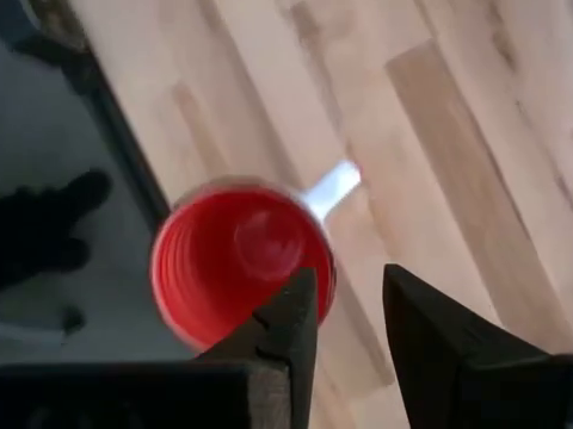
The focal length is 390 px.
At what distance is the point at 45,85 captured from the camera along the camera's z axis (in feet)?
0.949

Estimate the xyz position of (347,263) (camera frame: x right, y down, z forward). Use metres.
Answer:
(0.046, 0.037, 0.283)

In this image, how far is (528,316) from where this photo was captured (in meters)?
0.273

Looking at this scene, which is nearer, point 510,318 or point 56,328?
point 510,318

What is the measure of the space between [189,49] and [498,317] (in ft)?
0.980

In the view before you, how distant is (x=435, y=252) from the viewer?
276 millimetres

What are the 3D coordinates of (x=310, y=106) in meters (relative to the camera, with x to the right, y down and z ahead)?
(0.018, -0.077, 0.276)

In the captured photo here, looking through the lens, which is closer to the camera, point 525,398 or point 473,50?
point 525,398

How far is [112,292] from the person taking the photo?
301 mm

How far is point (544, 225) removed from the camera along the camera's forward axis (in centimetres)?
26.6

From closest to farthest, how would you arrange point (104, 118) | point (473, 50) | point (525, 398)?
point (525, 398) → point (473, 50) → point (104, 118)

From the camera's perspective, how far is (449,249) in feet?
0.902

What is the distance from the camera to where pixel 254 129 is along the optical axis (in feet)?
0.924

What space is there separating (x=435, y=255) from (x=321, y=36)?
0.177 m

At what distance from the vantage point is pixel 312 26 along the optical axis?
0.891ft

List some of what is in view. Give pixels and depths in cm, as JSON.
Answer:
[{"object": "red mug", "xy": [240, 274], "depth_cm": 26.8}]

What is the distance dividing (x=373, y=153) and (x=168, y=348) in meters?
0.212

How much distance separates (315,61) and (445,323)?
0.241 meters
